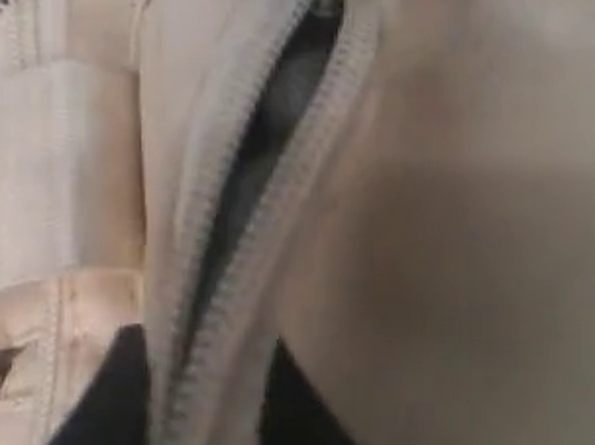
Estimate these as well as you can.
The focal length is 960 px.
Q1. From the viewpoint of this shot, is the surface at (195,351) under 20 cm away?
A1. Yes.

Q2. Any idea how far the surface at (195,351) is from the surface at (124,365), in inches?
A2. 0.3

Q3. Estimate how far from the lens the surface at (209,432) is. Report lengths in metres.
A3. 0.091

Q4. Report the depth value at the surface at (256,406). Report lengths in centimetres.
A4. 9.6

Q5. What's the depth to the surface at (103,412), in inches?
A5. 3.7

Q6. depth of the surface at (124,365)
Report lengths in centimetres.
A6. 10.4

